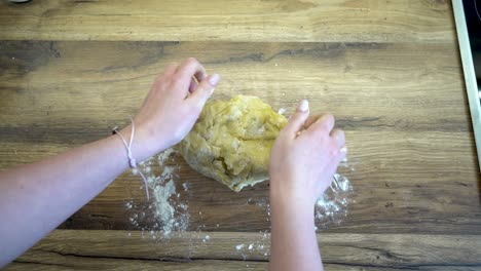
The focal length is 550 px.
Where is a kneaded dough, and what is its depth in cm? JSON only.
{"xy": [233, 141], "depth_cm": 86.4}
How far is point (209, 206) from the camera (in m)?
0.942
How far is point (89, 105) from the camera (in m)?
0.989
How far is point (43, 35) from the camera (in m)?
1.035
